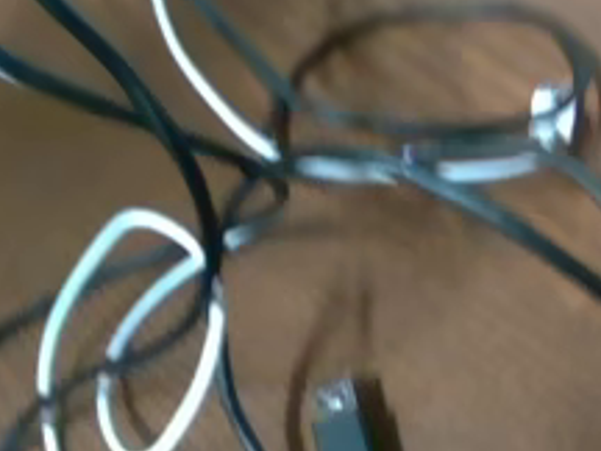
camera depth of the point at (265, 449) (cm)	25.5
nearer to lens (the point at (26, 48) / the point at (415, 84))	point at (415, 84)
the point at (415, 84) to the point at (26, 48) straight line (cm)	18.9
measured distance the point at (204, 418) to the point at (118, 424) (cm)	2.9
the point at (118, 424) observed depth (cm)	27.5
range the point at (265, 449) to the point at (454, 304) (cm)	6.9
